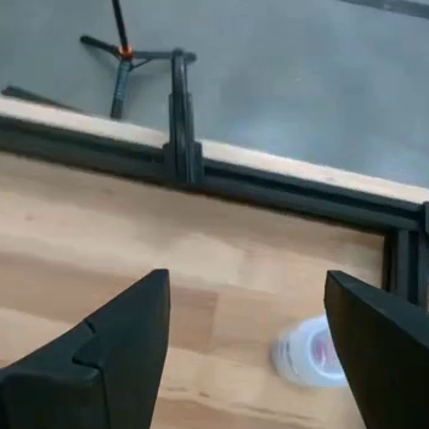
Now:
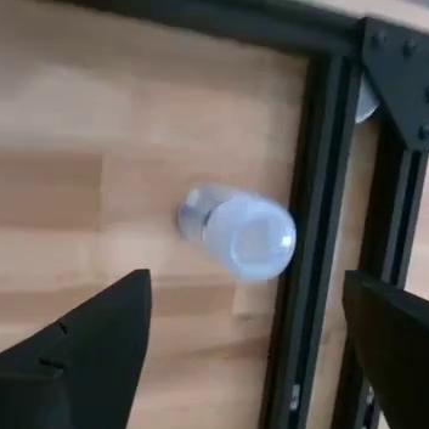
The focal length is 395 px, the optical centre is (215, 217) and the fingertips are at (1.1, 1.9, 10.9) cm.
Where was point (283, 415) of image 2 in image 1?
out of view
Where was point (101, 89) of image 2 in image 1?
[223, 248]
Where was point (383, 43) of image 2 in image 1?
out of view
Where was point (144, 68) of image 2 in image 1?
[255, 237]
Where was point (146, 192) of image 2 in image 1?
[248, 327]
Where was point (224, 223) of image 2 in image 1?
[302, 333]
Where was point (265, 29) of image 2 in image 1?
[343, 211]
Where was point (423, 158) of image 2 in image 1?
out of view
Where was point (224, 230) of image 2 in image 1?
[301, 338]
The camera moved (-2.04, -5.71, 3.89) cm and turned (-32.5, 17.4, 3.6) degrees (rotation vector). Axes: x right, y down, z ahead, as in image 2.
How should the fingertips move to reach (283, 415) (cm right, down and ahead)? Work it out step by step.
In image 1: out of view, so can't triangulate
Depth by eye ≈ 22.3 cm
Right of the camera = (x - centre x) * depth / focal length = (283 - 215) * 22.3 / 395 = 3.8 cm
Down from the camera = (y - centre y) * depth / focal length = (415 - 217) * 22.3 / 395 = 11.2 cm
From the fingertips = (right, down, depth) - fingertips = (3.8, 11.2, 22.3) - (1.1, 1.9, 10.9) = (2.7, 9.3, 11.4) cm
Would the fingertips close on that exact spot? no
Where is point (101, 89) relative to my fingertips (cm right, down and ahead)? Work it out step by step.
In image 1: (223, 248)
Lens distortion: small
Without the rotation = (223, 248) rotated by (32.5, -17.4, -3.6) degrees = (83, 4)
Disparity in y = 4 - 89 = -85 px
Pixels from centre = 4 - 217 = -213 px
Depth = (focal length * move down - pixels from centre * move ahead) / disparity = (395 * (-5.71) - (-213) * 3.89) / (-85) = (-2255.45 - (-828.57)) / (-85) = -1426.88 / (-85) = 16.8 cm
Right of the camera = (x - centre x) * depth / focal length = (101 - 215) * 16.8 / 395 = -4.8 cm
Down from the camera = (y - centre y) * depth / focal length = (89 - 217) * 16.8 / 395 = -5.4 cm
From the fingertips = (right, down, depth) - fingertips = (-4.8, -5.4, 16.8) - (1.1, 1.9, 10.9) = (-5.9, -7.3, 5.9) cm
Would the fingertips close on that exact spot? no
